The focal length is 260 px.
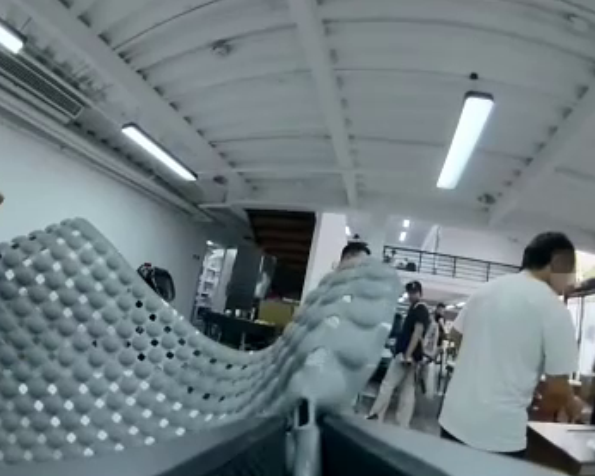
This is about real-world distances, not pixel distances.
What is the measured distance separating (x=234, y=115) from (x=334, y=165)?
1.19 meters

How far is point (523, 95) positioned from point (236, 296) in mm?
3937

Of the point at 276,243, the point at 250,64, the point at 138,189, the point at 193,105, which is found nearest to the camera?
the point at 250,64

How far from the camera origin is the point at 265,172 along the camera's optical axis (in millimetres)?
3347

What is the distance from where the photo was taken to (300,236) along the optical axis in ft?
14.14

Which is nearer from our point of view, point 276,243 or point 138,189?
point 138,189

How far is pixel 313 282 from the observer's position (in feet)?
12.03

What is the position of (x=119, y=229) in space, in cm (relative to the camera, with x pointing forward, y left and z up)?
(333.8, 251.9, 19.6)

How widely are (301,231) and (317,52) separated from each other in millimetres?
3023

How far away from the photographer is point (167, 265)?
4154 mm

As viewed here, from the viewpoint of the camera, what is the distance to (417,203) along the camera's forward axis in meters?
3.20

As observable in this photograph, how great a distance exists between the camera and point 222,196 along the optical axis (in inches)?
158.46

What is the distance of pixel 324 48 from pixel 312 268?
2681mm

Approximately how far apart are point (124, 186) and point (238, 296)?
2314 mm

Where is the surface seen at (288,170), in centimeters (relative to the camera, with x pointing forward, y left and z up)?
(293.9, 10.8, 75.9)

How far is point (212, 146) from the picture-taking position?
2976mm

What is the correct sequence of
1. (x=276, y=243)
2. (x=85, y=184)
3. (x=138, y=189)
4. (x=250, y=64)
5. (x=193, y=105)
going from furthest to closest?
(x=276, y=243) > (x=138, y=189) > (x=85, y=184) > (x=193, y=105) > (x=250, y=64)

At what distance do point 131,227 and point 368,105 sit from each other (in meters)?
3.47

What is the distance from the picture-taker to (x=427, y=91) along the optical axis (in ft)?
5.48

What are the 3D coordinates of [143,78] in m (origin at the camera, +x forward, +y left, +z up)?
(1.984, 1.328, 1.435)

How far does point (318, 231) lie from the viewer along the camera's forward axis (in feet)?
12.23

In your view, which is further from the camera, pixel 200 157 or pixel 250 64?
pixel 200 157

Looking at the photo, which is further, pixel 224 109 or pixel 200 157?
pixel 200 157
